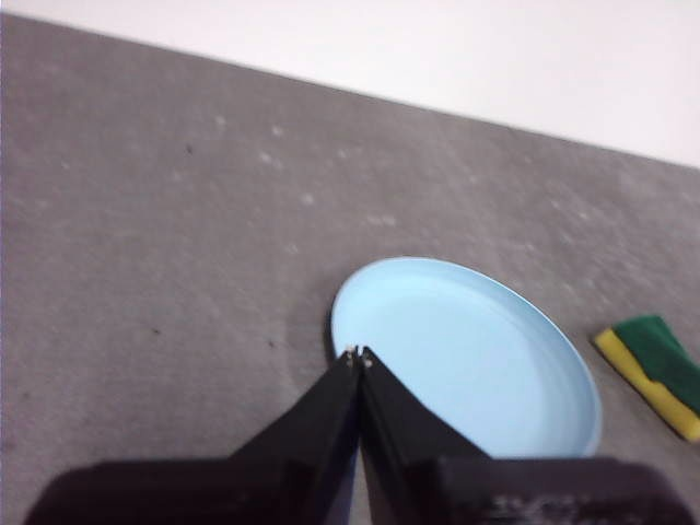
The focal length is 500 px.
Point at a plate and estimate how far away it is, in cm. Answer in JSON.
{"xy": [482, 358], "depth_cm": 38.6}
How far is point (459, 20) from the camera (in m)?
0.74
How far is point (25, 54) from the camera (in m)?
0.55
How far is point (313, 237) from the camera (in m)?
0.45
